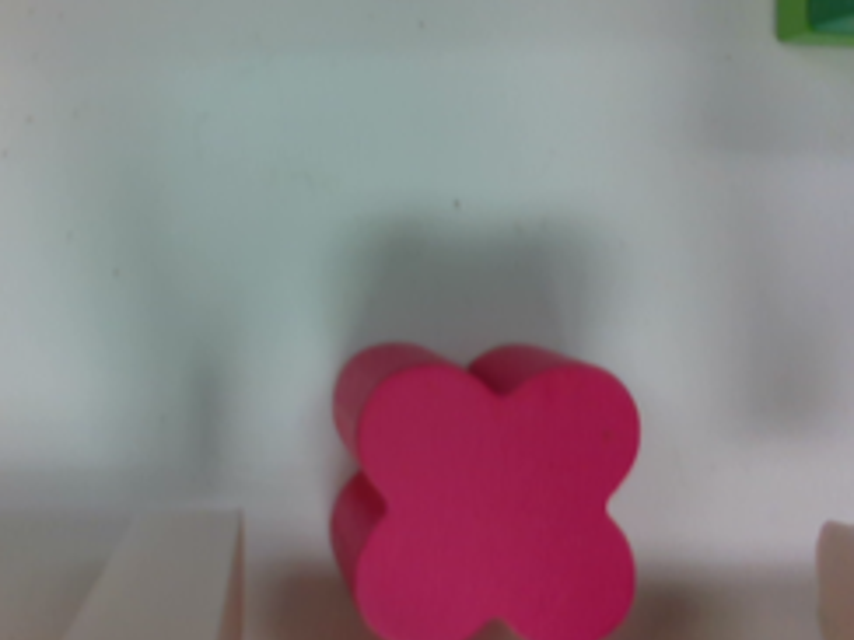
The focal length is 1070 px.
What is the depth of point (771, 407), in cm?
17.9
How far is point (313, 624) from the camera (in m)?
0.173
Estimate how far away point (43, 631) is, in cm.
17.0
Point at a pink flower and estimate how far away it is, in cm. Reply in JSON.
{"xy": [470, 522], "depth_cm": 14.8}
